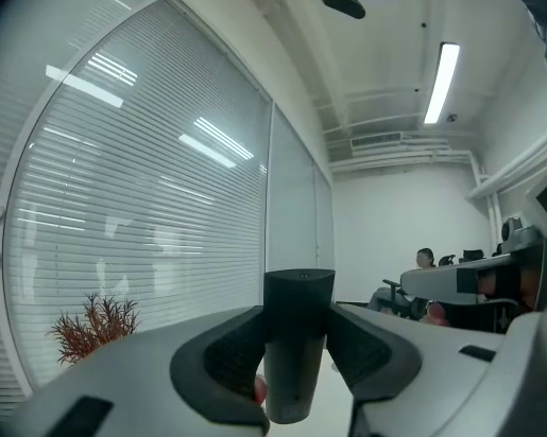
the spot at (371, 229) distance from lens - 8.5 ft
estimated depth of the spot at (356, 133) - 8.8 ft
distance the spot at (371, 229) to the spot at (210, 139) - 9.4 ft
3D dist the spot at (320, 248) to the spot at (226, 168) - 5.3 ft
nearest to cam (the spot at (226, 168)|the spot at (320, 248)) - the spot at (226, 168)
